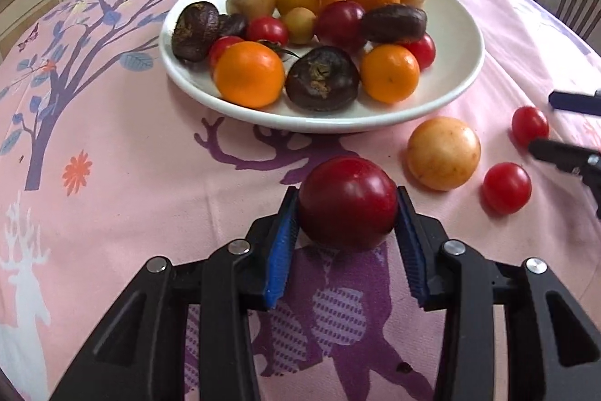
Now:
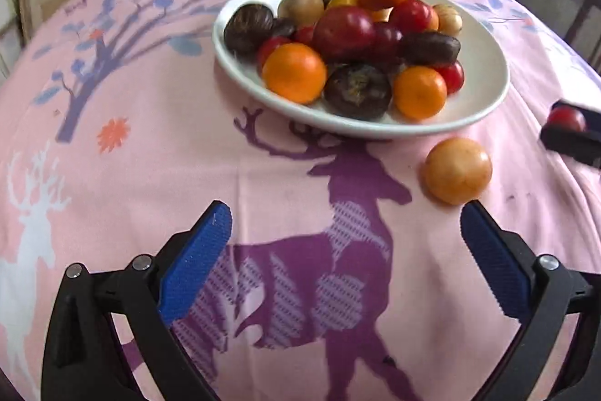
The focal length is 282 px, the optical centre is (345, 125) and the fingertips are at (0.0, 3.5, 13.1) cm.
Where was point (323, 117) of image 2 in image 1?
[288, 117]
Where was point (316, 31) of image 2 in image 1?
[269, 22]
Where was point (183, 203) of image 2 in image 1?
[157, 237]
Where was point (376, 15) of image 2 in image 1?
out of view
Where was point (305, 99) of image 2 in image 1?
[265, 101]
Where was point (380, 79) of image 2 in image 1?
[345, 65]
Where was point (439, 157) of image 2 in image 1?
[421, 142]
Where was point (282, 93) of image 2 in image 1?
[239, 99]
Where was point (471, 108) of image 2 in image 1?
[448, 83]
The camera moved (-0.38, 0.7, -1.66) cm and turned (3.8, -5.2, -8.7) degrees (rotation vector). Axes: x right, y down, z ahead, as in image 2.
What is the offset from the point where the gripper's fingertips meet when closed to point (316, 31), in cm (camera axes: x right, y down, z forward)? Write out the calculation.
Match in image 1: (269, 22)
Lens distortion: small
Corrected for the turn = (269, 22) rotated by (-3.8, 5.2, 8.7) degrees = (311, 36)
Shift in x = 311 - 316 = -5 px, too small to triangulate
Depth ≈ 17.7 cm
Right of the camera ≈ -1.9 cm
Down from the camera ≈ -6.2 cm
From the fingertips = (right, down, depth) - fingertips = (-1.9, -6.2, 17.7) - (0.0, 3.5, 13.1) = (-1.9, -9.7, 4.6) cm
Between the fingers? no
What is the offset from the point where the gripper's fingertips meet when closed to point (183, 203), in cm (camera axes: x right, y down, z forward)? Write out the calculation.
Match in image 1: (157, 237)
Lens distortion: too large to triangulate
Depth ≈ 13.5 cm
Right of the camera ≈ -9.1 cm
Down from the camera ≈ 4.4 cm
From the fingertips = (right, down, depth) - fingertips = (-9.1, 4.4, 13.5) - (0.0, 3.5, 13.1) = (-9.1, 0.9, 0.4) cm
Between the fingers? no
